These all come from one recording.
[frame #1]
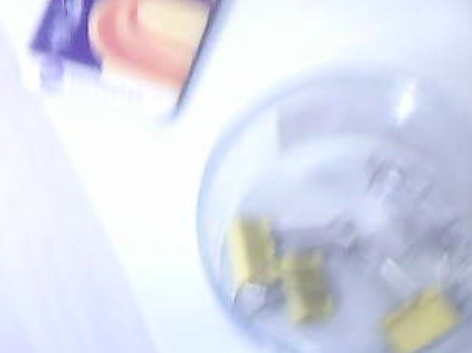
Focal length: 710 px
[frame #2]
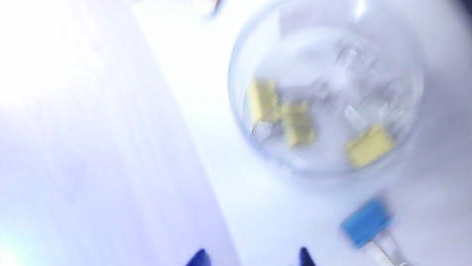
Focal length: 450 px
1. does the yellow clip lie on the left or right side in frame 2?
Right.
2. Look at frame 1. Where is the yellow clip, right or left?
Right.
